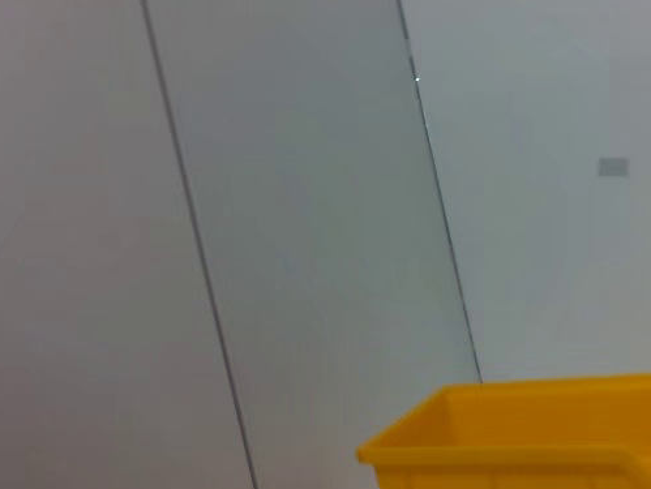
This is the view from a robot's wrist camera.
**Question:** What's the range from the camera to the yellow trash can @ <555, 459>? Answer in cm. Reply in plain English.
**Answer:** Roughly 45.9 centimeters from the viewpoint.

**Question:** Quick one: depth of the spot at pixel <1, 368>? Answer in cm. Reply in plain English.
**Answer:** It's 47.5 centimeters away.

**Question:** How much distance separates the camera from the spot at pixel <380, 94>? Answer in cm. Reply in plain English.
**Answer:** 85.1 centimeters or so.

**Question:** Is the camera more than 120 centimeters away from the spot at pixel <98, 4>?
**Answer:** nope

**Question:** What distance is the spot at pixel <377, 123> from the camera at? Answer in cm. Reply in plain English.
**Answer:** Depth: 83.7 centimeters.

**Question:** What's the distance from my viewpoint to the spot at pixel <213, 159>? Answer in cm. Reply in plain English.
**Answer:** Depth: 63.4 centimeters.

**Question:** What's the distance to the spot at pixel <467, 286> from the camera position? Answer in cm. Reply in plain English.
**Answer:** I'd estimate 93.0 centimeters.

**Question:** Give the depth of the spot at pixel <329, 159> relative to the camera. Answer in cm. Reply in plain English.
**Answer:** Close to 75.8 centimeters.

